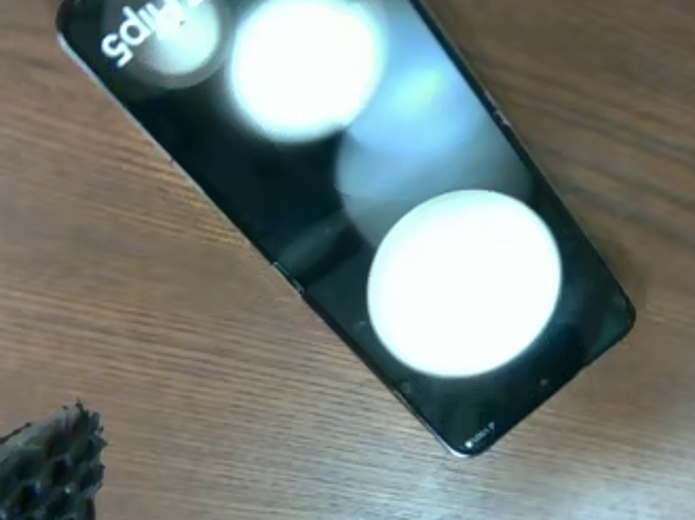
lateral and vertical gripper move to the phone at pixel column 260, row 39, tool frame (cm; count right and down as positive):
[-3.9, -3.9]
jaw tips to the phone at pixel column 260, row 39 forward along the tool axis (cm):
9.3
